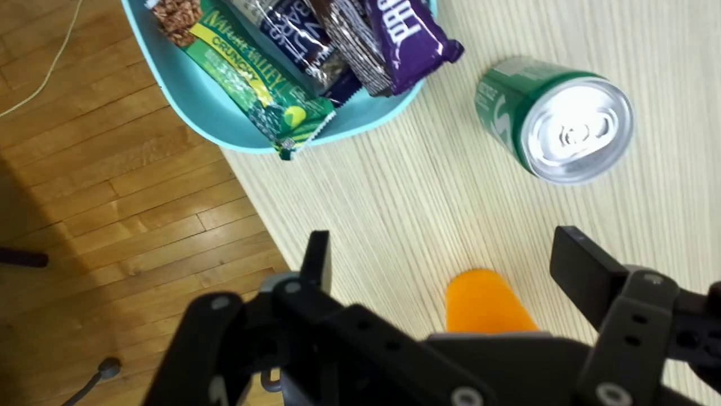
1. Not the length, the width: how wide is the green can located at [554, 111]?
5.6 cm
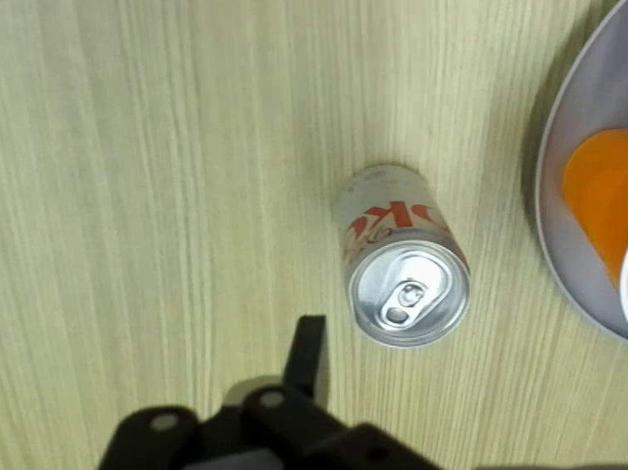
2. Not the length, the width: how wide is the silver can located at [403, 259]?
4.9 cm
